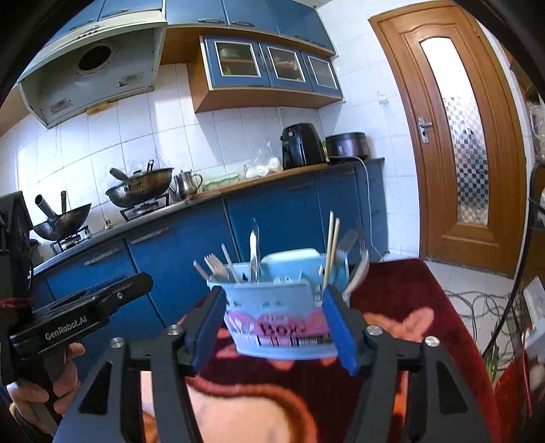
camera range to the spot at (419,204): 123.9 cm
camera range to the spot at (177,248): 66.9 cm
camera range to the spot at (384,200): 143.1 cm
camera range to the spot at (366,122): 132.1 cm
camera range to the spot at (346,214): 116.2 cm
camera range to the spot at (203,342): 7.7 cm
